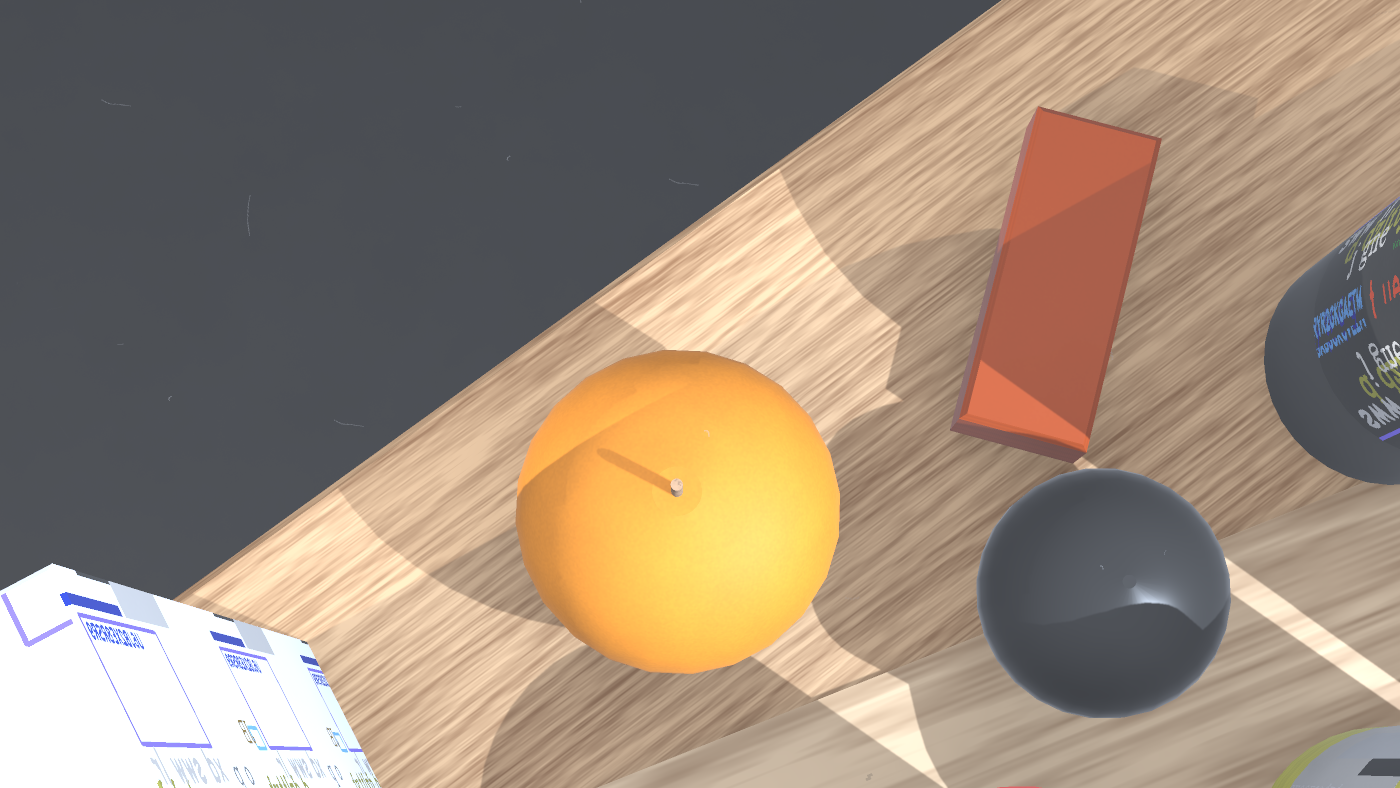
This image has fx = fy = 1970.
Tell me if the block at (1056, 285) is farther away than the spot at (19, 605). (yes/no) Answer: yes
is the ball at (1103, 593) further away than 30 cm from cam
(yes/no) Answer: yes
Tell me whether the spot at (21, 652) is closer to the camera than the spot at (612, 355). (yes/no) Answer: yes
Where along the depth axis is the spot at (1338, 625), counting from the camera in centimetres? Answer: 47.7
Camera distance of the spot at (620, 577) in centimetres? Answer: 41.7
Estimate how far from the lens the spot at (662, 530) is. (Unit: centimetres) Answer: 41.4
Camera-to-spot at (1114, 604) range in centimetres? Answer: 42.1
